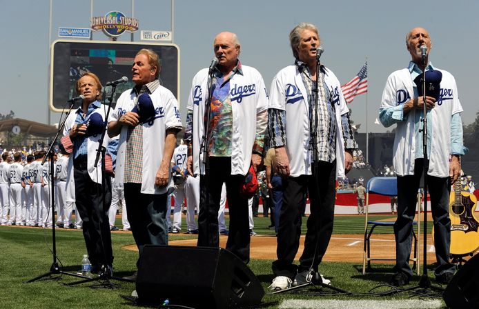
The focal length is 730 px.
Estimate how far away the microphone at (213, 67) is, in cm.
663.3
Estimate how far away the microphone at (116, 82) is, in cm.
730.3
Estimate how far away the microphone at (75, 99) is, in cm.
827.3
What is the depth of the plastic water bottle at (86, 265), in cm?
839.1
